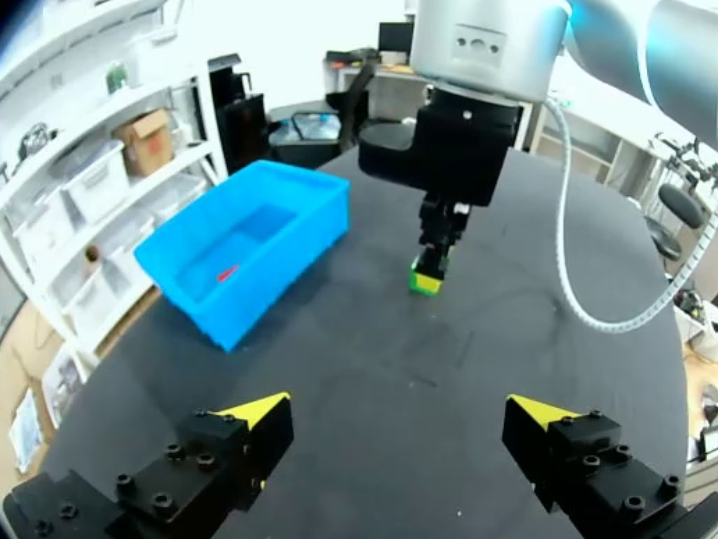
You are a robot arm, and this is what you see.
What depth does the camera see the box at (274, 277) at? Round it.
About 29 cm.
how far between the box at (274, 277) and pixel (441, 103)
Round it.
About 22 cm.
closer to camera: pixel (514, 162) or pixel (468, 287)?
Pixel (468, 287).
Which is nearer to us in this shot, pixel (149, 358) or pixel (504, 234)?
Pixel (149, 358).
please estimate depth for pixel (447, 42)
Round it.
About 12 cm.
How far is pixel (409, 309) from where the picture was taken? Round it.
About 29 cm.
